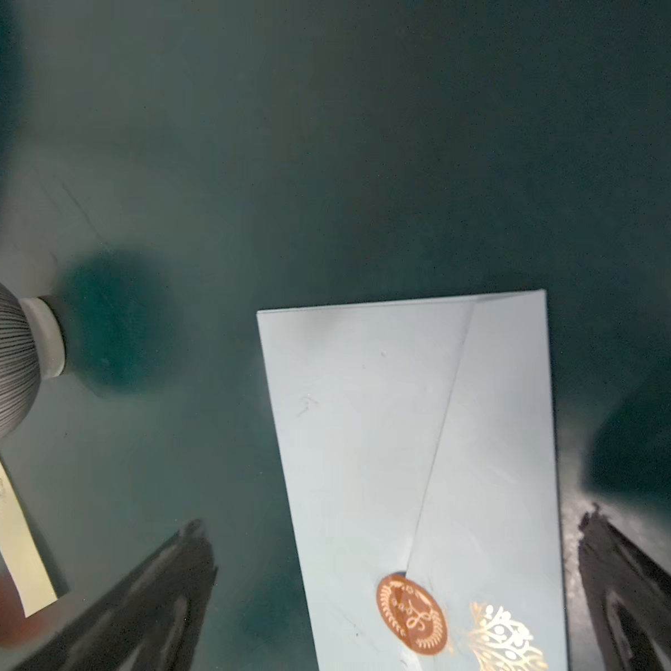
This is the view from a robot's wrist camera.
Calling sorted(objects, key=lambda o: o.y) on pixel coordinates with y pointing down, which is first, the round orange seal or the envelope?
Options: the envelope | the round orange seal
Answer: the envelope
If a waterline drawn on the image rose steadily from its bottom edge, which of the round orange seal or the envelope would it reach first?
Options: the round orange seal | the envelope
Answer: the round orange seal
